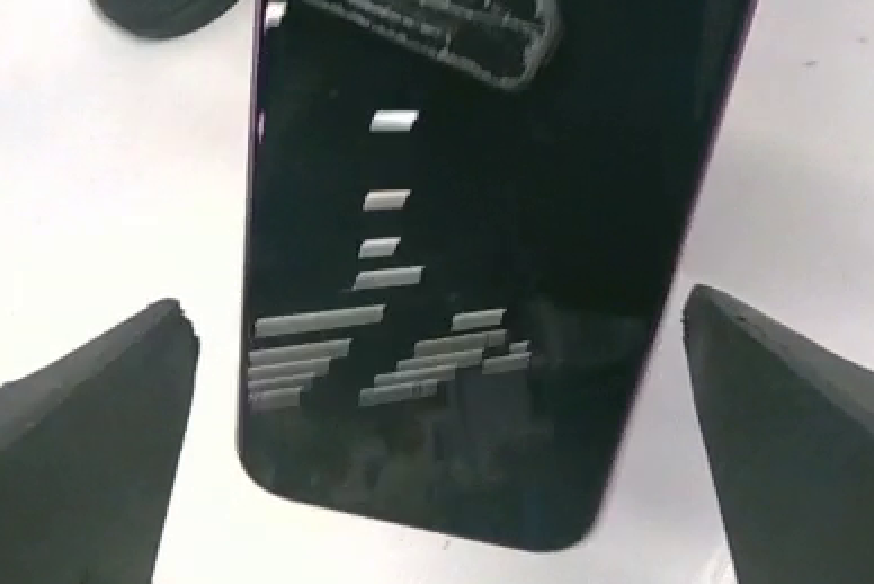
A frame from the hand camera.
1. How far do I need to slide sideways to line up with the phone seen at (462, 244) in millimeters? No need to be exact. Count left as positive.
-4
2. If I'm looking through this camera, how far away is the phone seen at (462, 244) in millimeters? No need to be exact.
137
